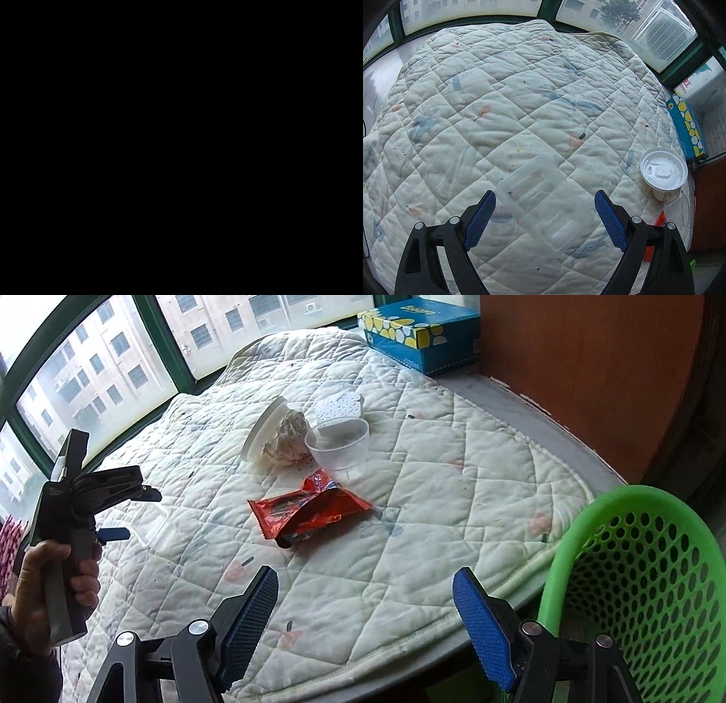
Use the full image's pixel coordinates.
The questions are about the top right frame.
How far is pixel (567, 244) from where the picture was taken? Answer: ~13.8 cm
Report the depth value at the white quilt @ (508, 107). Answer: ~17.5 cm
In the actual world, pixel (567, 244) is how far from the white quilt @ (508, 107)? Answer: ~18.8 cm
